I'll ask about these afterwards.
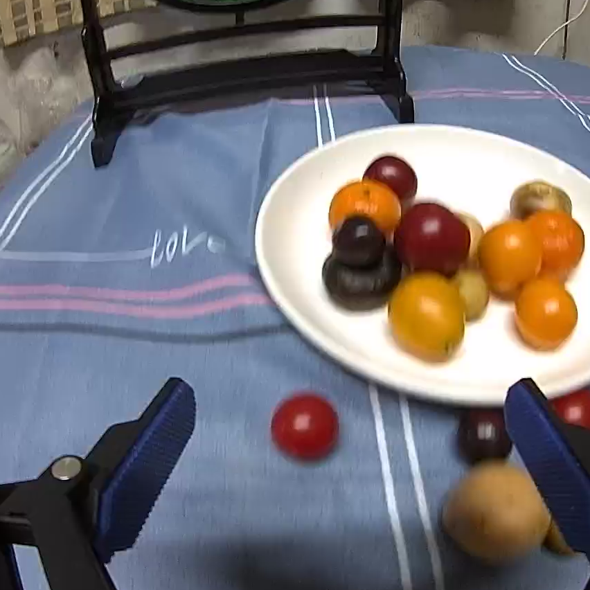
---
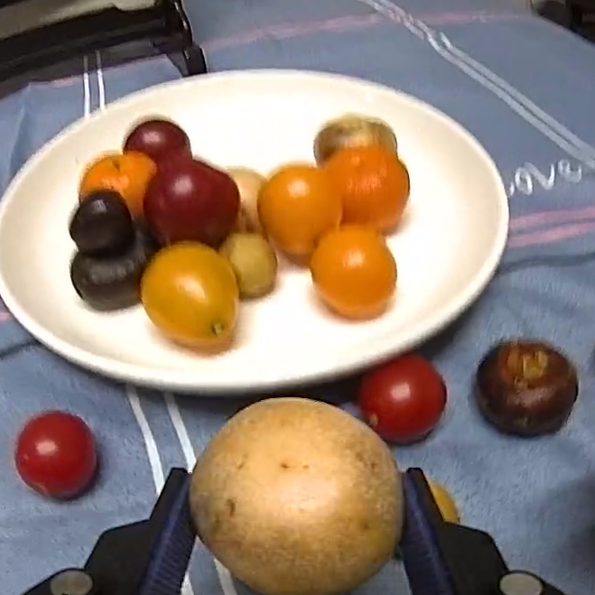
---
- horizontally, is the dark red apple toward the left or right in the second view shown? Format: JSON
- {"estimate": "left"}
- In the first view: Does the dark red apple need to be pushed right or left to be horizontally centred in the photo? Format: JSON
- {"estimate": "left"}
